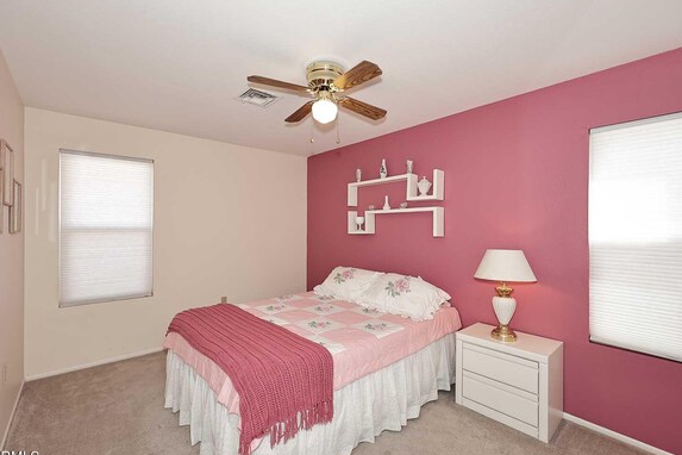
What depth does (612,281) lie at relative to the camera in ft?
7.72

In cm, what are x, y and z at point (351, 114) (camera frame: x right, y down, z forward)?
(10, -111, 321)

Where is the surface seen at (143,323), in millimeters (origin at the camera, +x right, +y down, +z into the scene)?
(-2251, 1089, 3661)

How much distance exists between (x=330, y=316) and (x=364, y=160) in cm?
211

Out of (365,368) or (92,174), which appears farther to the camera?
(92,174)

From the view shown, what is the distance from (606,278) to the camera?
2378mm

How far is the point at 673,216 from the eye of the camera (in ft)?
6.90

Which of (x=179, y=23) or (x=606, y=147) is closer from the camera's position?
(x=179, y=23)

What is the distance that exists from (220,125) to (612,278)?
12.3 feet

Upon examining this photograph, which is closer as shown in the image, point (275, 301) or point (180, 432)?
point (180, 432)

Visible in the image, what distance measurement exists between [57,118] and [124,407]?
9.13 ft

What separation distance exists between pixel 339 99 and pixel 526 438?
8.74 feet

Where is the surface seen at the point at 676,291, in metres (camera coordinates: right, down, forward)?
(2.10, 0.40, 2.10)

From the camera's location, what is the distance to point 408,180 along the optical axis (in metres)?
3.44

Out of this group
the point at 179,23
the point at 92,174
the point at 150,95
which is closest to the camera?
the point at 179,23

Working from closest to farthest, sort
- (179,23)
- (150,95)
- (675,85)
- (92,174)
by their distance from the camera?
(179,23) < (675,85) < (150,95) < (92,174)

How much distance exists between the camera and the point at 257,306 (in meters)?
3.03

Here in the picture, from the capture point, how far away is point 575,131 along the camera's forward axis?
2.50m

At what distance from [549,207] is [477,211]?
581 mm

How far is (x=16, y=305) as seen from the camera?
2630mm

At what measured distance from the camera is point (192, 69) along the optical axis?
2.28 meters

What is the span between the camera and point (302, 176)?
16.5 ft

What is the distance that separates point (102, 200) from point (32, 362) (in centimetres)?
167
